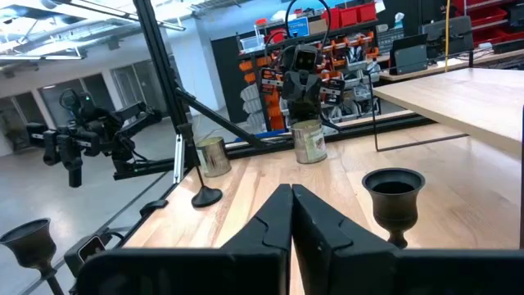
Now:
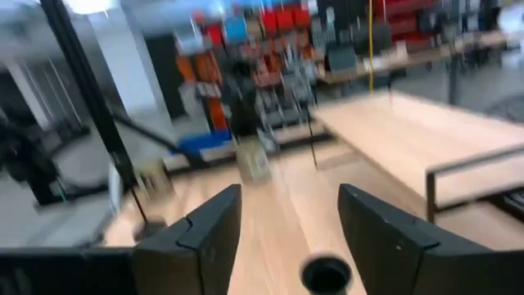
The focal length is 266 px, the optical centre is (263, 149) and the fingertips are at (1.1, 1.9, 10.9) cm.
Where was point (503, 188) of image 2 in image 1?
out of view
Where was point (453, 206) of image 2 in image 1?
out of view
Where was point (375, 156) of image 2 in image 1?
[453, 115]
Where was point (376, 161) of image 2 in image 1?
[454, 119]
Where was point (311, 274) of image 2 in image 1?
[376, 183]
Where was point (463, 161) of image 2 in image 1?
out of view
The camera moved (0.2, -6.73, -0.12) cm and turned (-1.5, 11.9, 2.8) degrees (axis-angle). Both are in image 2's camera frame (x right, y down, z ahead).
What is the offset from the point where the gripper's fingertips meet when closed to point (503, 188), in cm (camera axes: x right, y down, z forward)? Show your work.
In image 1: out of view, so can't triangulate
Estimated depth ≈ 23.8 cm
Right of the camera ≈ 21.8 cm
Down from the camera ≈ 3.6 cm
From the fingertips = (right, down, depth) - fingertips = (21.8, 3.6, 23.8) - (1.1, 1.9, 10.9) = (20.7, 1.7, 12.9) cm
Between the fingers? no
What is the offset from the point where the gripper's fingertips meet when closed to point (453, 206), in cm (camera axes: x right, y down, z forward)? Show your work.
In image 1: out of view, so can't triangulate
Estimated depth ≈ 23.7 cm
Right of the camera ≈ 17.2 cm
Down from the camera ≈ 5.1 cm
From the fingertips = (right, down, depth) - fingertips = (17.2, 5.1, 23.7) - (1.1, 1.9, 10.9) = (16.1, 3.2, 12.8) cm
Between the fingers? no
